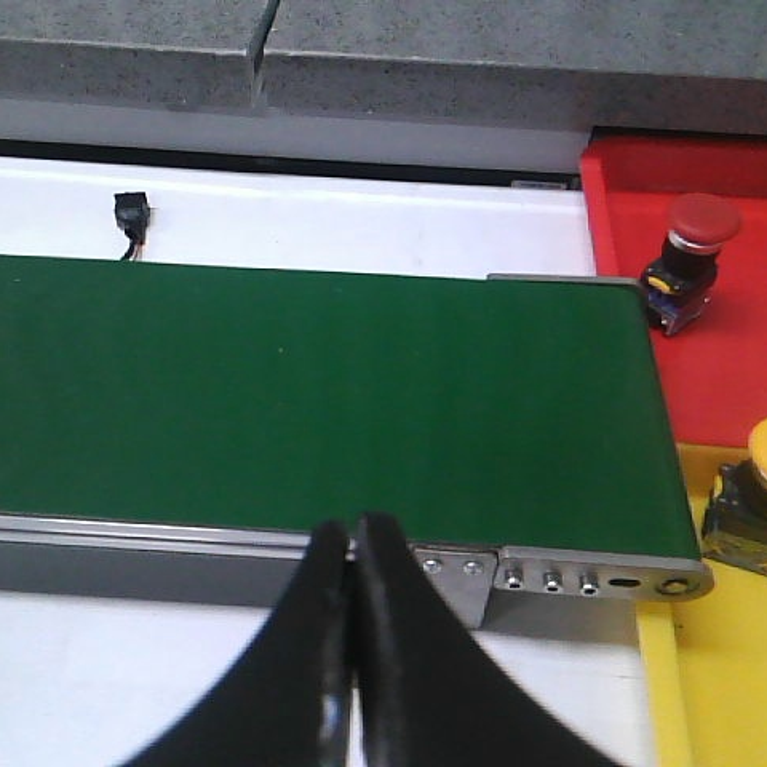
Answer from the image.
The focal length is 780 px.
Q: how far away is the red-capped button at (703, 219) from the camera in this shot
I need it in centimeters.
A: Depth: 41.3 cm.
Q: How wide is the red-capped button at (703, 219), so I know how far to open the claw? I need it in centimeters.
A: That'd be about 3.6 cm.
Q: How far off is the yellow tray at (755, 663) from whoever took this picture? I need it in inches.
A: Roughly 13.3 in.
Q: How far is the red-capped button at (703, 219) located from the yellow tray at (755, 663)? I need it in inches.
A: About 8.5 in apart.
